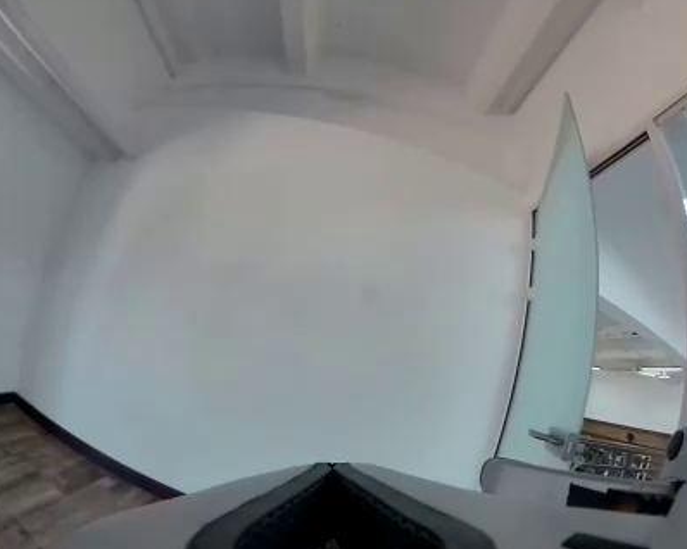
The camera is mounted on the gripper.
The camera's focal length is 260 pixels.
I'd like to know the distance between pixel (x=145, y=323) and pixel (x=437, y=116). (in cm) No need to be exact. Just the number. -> 240
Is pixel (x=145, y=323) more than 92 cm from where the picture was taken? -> Yes
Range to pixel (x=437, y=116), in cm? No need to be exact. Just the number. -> 188
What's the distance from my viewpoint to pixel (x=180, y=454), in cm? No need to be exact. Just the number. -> 103
